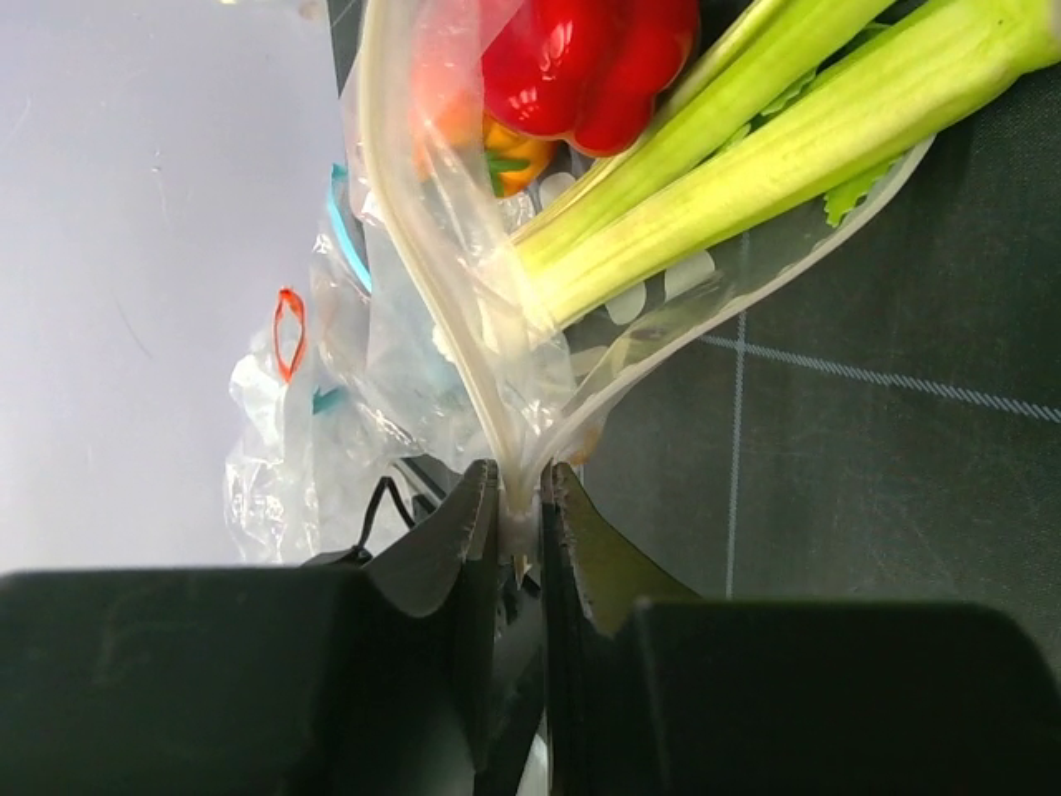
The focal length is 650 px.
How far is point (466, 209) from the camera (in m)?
0.16
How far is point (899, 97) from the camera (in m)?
0.14
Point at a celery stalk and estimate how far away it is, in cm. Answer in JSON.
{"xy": [955, 53], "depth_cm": 13.2}
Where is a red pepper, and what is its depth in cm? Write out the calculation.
Location: (576, 70)
Edges: (484, 77), (675, 77)
Apparent size = 675 − 484 = 191 px
Actual size ≈ 5.1 cm
Distance = focal length × actual size / apparent size = 650 × 5.1 / 191 = 17.4 cm
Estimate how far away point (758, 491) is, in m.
0.22
